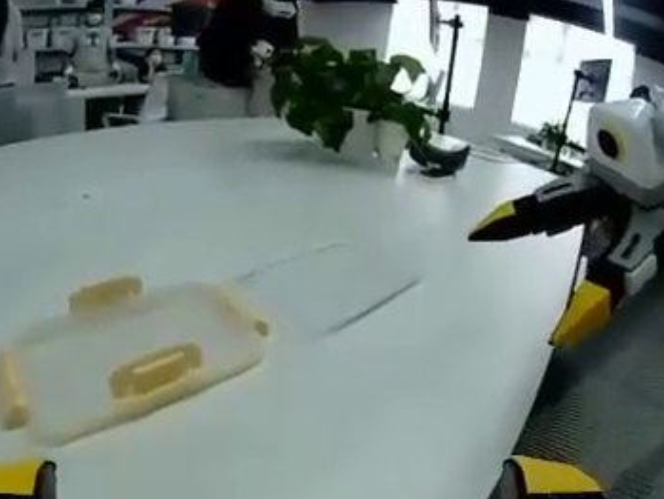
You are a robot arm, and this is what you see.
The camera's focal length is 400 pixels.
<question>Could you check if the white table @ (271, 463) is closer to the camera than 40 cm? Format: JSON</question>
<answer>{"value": true}</answer>
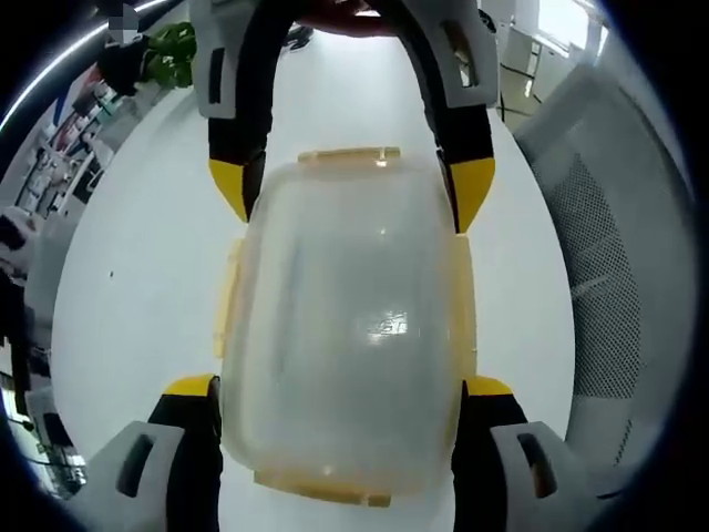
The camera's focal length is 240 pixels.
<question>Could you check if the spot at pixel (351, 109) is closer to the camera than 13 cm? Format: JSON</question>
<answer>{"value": false}</answer>
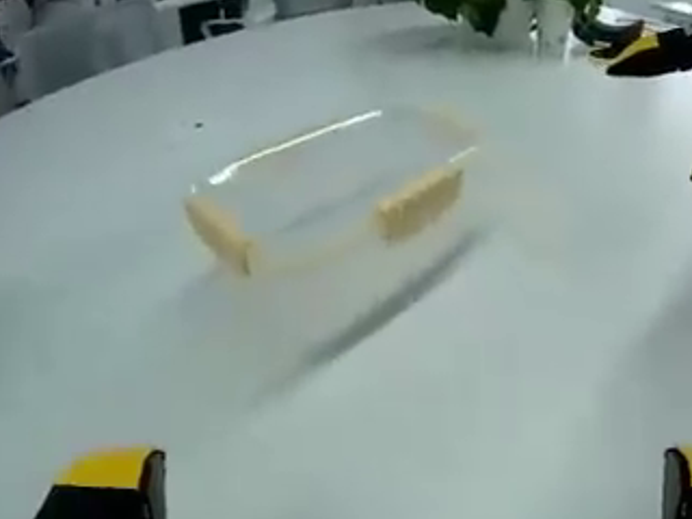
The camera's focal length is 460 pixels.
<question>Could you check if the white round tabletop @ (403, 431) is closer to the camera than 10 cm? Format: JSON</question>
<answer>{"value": false}</answer>
